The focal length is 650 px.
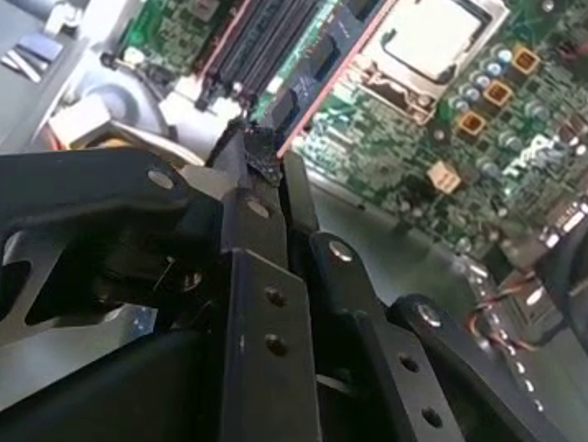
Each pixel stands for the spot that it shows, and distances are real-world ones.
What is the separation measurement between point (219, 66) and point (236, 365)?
23.8 cm

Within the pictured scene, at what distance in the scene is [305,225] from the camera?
13.3 centimetres

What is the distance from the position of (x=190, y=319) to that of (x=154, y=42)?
8.79 inches

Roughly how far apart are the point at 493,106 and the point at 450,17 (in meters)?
0.05

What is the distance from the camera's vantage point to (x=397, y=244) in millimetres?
359

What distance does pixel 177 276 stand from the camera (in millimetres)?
113

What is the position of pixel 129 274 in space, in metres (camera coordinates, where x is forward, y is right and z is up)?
(0.109, -0.028, -0.009)

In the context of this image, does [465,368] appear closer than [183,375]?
No

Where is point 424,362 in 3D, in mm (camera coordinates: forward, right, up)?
(98, 19, -21)

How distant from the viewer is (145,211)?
0.10 meters

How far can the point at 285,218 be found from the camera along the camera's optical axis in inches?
5.33

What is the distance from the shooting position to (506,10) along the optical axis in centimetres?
29.5

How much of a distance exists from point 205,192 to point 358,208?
0.24 metres

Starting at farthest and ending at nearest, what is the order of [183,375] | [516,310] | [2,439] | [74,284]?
1. [516,310]
2. [74,284]
3. [183,375]
4. [2,439]

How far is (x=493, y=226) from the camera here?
0.36 metres

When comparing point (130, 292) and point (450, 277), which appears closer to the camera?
point (130, 292)

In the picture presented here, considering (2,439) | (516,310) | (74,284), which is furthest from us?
(516,310)

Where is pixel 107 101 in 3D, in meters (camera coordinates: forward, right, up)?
(0.320, -0.094, 0.060)

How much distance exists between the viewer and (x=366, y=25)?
162mm

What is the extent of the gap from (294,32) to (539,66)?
0.12 metres

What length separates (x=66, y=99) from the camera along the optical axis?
0.29 m

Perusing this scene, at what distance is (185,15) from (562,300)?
8.24 inches

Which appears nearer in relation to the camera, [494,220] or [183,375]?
[183,375]
